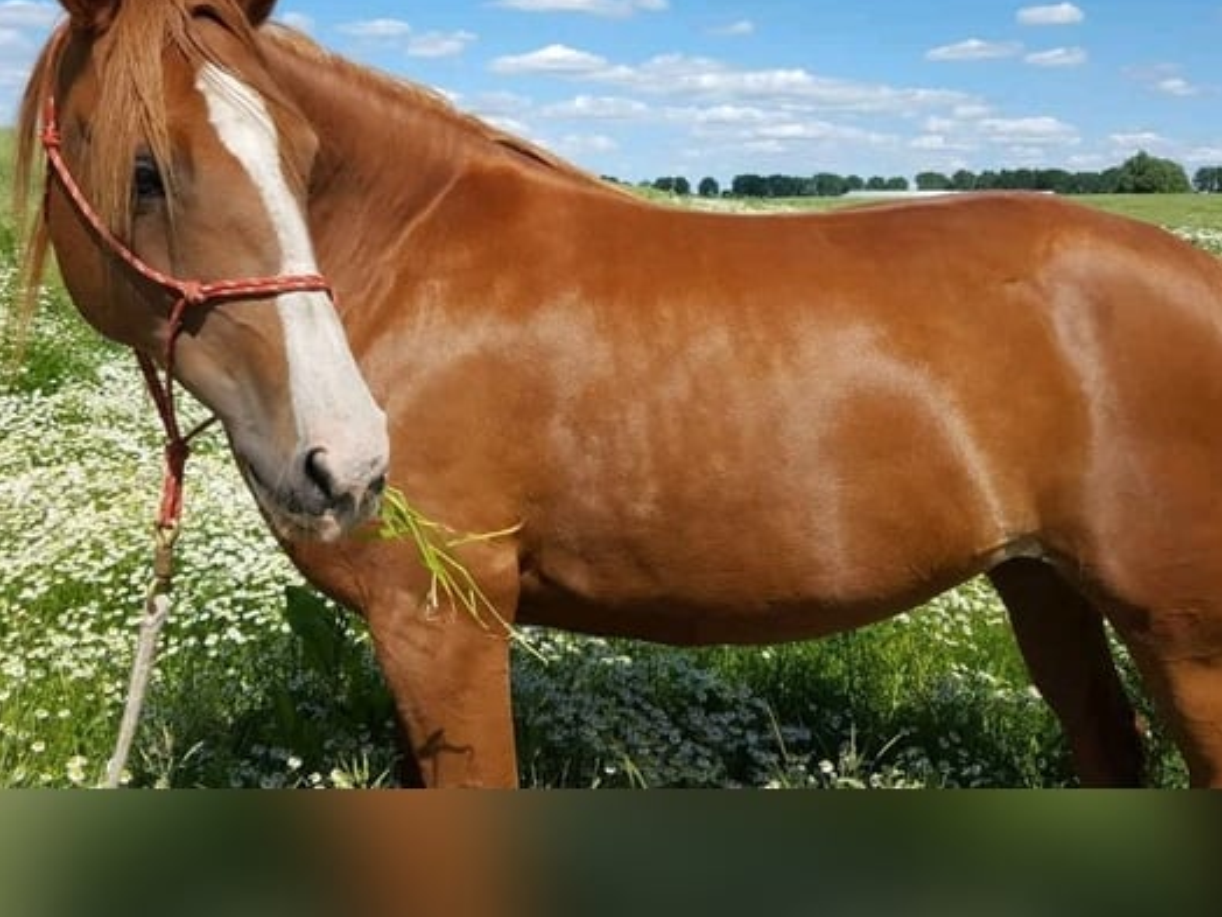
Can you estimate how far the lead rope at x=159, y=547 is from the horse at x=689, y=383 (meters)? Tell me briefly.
Between the horse at x=689, y=383 and the lead rope at x=159, y=547, the distance is 0.82 m.
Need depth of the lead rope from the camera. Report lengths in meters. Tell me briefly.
The depth of the lead rope is 1.85 m.
